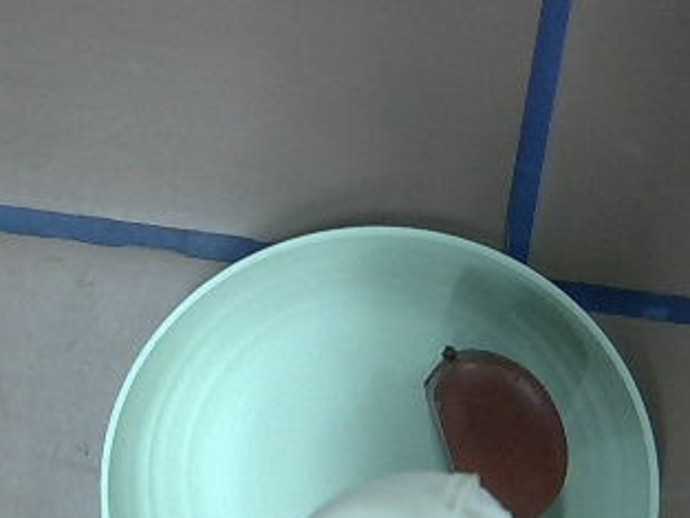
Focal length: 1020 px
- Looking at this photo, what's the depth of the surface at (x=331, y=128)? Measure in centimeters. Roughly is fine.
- 38 cm
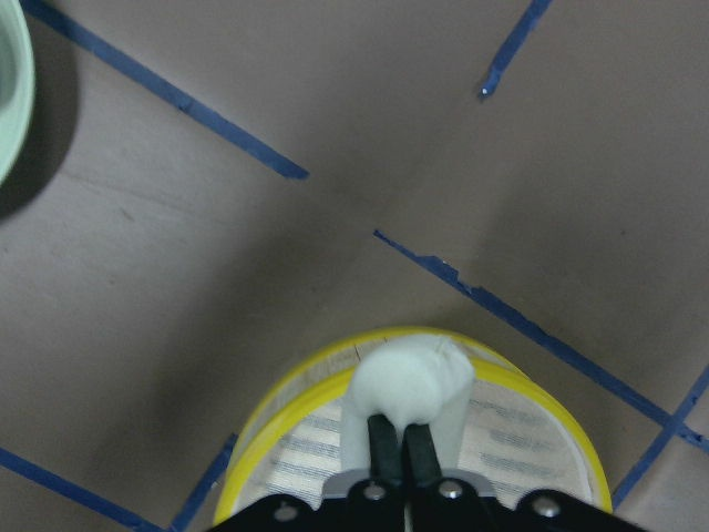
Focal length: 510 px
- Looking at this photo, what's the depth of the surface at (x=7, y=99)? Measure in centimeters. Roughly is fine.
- 27 cm
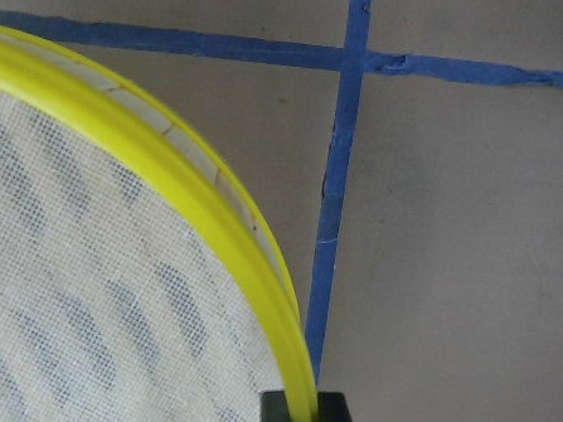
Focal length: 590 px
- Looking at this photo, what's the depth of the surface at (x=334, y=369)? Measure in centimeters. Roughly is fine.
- 30 cm
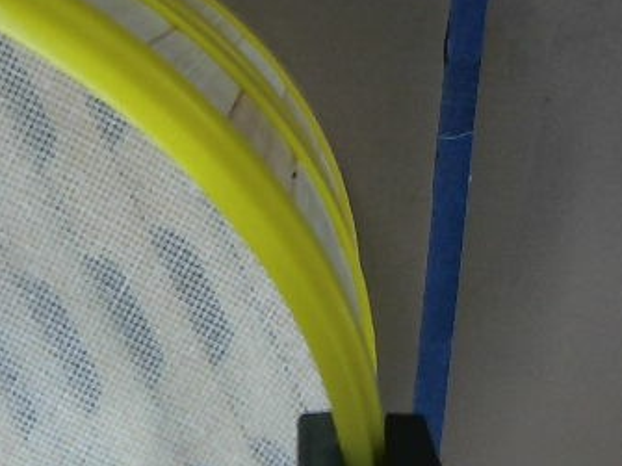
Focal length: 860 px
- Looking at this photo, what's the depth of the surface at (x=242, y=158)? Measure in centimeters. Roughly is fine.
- 13 cm
